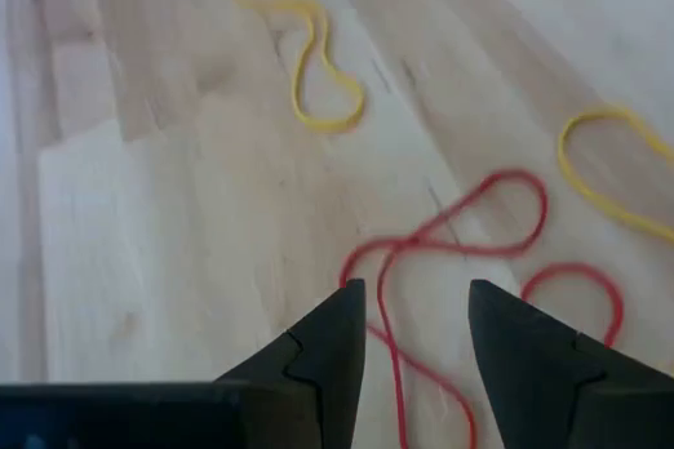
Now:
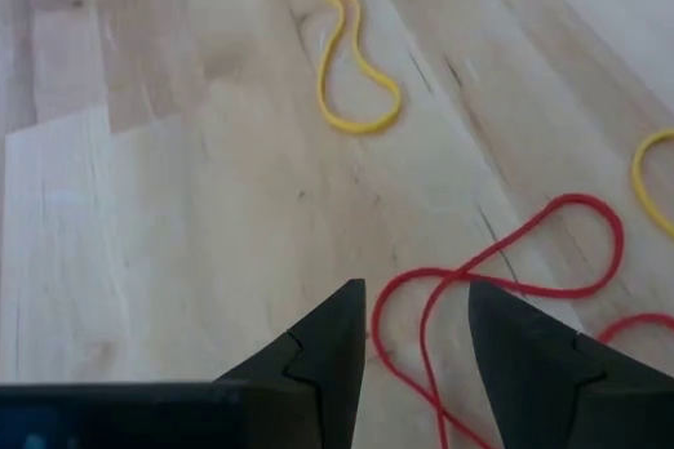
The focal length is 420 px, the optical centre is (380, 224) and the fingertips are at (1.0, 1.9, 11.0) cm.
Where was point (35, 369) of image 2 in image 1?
[75, 336]
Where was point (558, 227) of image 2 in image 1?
[494, 197]
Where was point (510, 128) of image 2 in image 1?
[456, 117]
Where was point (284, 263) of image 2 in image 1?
[269, 242]
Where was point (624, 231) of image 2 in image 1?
[548, 196]
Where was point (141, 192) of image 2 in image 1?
[150, 191]
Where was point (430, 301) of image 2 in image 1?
[386, 263]
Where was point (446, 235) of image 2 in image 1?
[402, 210]
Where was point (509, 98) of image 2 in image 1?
[456, 92]
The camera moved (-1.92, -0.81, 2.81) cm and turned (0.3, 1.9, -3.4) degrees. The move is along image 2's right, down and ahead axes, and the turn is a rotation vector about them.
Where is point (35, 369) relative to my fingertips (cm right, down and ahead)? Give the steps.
Match in image 1: (75, 336)
Lens distortion: small
With the camera's turn undone = (75, 336) rotated by (-0.3, -1.9, 3.4) degrees = (46, 322)
Shift in y = 322 - 369 = -47 px
Pixels from centre = 322 - 224 = 98 px
Depth = (focal length * move down - pixels from centre * move ahead) / shift = (420 * (-0.81) - 98 * 2.81) / (-47) = (-340.2 - 275.38) / (-47) = -615.58 / (-47) = 13.1 cm
Right of the camera: about -10.9 cm
Down from the camera: about 4.6 cm
Offset = (right, down, depth) - fingertips = (-10.9, 4.6, 13.1) - (1.0, 1.9, 11.0) = (-11.9, 2.7, 2.1) cm
Between the fingers? no
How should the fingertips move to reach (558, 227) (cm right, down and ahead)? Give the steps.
Match in image 1: (494, 197)
Lens distortion: small
With the camera's turn undone = (494, 197) rotated by (-0.3, -1.9, 3.4) degrees = (480, 206)
Shift in x = 480 - 558 = -78 px
Pixels from centre = 480 - 380 = 100 px
Depth = (focal length * move right - pixels from centre * move ahead) / shift = (420 * (-1.92) - 100 * 2.81) / (-78) = (-806.4 - 281) / (-78) = -1087.4 / (-78) = 13.9 cm
Right of the camera = (x - centre x) * depth / focal length = (558 - 380) * 13.9 / 420 = 5.9 cm
Down from the camera = (y - centre y) * depth / focal length = (227 - 224) * 13.9 / 420 = 0.1 cm
Offset = (right, down, depth) - fingertips = (5.9, 0.1, 13.9) - (1.0, 1.9, 11.0) = (4.9, -1.8, 2.9) cm
Between the fingers? no
